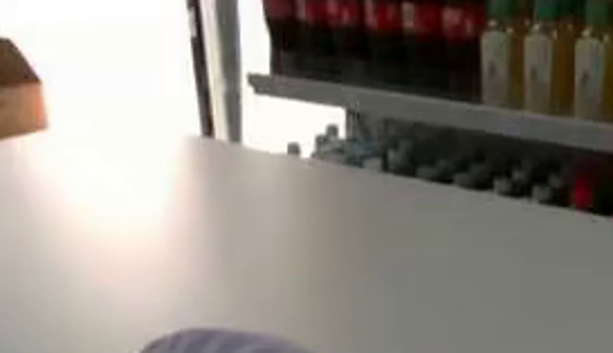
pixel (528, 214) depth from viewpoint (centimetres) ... 52.4
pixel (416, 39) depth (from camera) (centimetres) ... 117.5
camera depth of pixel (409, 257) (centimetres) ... 47.0
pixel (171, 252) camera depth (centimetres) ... 50.6
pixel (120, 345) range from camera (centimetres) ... 40.1
